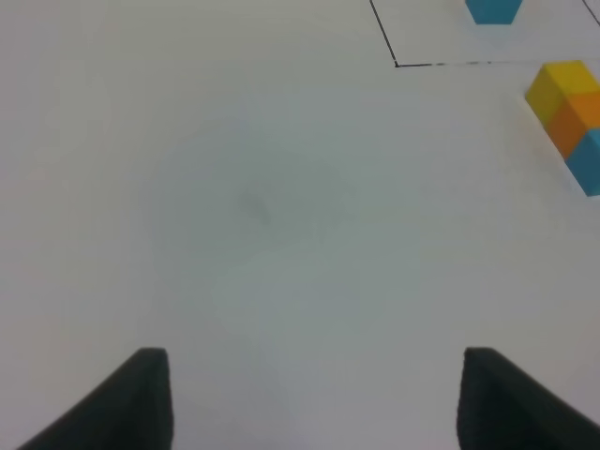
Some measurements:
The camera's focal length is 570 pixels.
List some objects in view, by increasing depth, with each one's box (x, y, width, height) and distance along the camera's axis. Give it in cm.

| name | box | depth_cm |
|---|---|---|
| orange block | [547, 92, 53, 67] | 45.7 |
| yellow block | [526, 61, 74, 66] | 47.7 |

